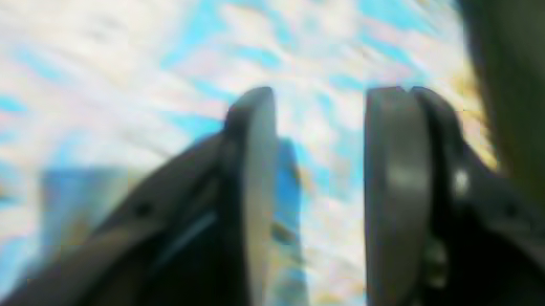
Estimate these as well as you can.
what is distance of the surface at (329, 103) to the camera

approx. 0.205 m

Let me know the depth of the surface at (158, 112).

approx. 0.194 m

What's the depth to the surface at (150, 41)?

approx. 0.191 m

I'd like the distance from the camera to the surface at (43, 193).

approx. 0.189 m

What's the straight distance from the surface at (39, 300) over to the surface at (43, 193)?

approx. 0.127 m

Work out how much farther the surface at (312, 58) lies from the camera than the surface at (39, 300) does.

approx. 0.132 m

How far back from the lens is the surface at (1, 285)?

approx. 0.189 m

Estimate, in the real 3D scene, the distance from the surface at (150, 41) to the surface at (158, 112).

approx. 0.023 m

